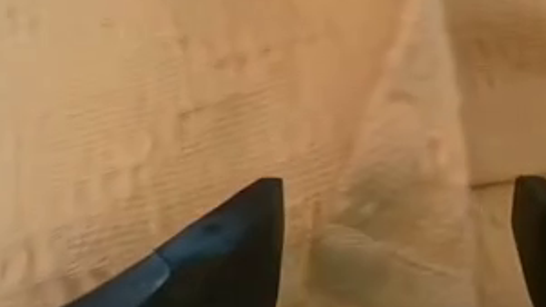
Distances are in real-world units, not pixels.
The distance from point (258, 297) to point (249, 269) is one centimetre.
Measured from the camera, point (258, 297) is nine centimetres away.
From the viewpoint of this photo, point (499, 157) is sixteen centimetres away.
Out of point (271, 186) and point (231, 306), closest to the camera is point (231, 306).
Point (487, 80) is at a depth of seventeen centimetres.
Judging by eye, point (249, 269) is eight centimetres from the camera.
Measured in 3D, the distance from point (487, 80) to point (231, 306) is twelve centimetres.
